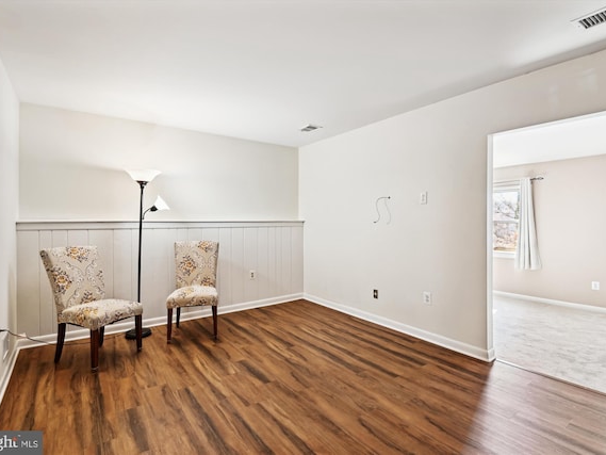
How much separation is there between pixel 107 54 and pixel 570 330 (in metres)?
5.30

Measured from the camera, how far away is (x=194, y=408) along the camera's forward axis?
2.11 m

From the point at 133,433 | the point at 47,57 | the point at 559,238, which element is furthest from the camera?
the point at 559,238

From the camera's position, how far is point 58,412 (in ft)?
6.74

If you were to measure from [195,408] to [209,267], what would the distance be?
73.5 inches

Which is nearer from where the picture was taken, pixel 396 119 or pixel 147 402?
pixel 147 402

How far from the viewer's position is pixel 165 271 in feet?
12.7

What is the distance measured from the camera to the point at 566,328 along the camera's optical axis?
3.75 metres

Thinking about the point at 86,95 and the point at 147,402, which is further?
the point at 86,95

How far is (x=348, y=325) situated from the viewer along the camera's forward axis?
12.3ft

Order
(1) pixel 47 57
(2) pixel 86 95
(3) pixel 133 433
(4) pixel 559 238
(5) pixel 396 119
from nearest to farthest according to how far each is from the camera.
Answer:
(3) pixel 133 433
(1) pixel 47 57
(2) pixel 86 95
(5) pixel 396 119
(4) pixel 559 238

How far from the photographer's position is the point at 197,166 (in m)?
4.18

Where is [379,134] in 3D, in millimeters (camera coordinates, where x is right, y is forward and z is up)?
(908, 3750, 1093)

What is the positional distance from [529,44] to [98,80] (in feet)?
10.6

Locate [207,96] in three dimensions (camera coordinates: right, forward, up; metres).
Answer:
(-0.89, 3.00, 1.22)

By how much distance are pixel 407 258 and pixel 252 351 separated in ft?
6.10

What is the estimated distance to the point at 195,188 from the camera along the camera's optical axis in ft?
13.6

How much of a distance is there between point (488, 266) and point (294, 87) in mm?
2319

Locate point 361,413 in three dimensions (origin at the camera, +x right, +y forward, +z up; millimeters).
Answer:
(373, 2018, -1180)

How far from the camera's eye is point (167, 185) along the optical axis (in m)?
3.95

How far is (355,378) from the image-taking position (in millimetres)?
2470

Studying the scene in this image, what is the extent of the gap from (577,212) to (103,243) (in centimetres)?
647

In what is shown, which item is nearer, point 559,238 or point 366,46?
point 366,46
